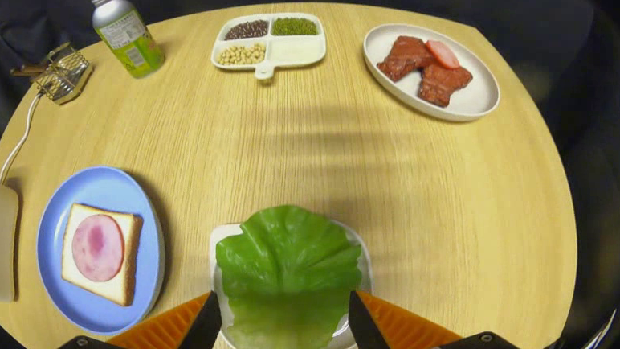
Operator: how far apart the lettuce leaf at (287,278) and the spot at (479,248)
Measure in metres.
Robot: The estimated distance from the spot at (479,248) to the lettuce leaf at (287,278) is 0.194 metres.
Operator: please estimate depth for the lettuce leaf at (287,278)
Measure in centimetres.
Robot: The distance from the camera to the lettuce leaf at (287,278) is 19.4 centimetres.
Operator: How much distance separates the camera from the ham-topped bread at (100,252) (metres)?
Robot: The ham-topped bread at (100,252) is at a depth of 0.193 metres.
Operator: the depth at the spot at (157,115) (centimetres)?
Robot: From the lens, the spot at (157,115) is about 29.9 centimetres away.
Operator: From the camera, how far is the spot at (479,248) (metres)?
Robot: From the lens, the spot at (479,248) is about 0.219 metres away.
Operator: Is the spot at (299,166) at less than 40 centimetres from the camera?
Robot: Yes.
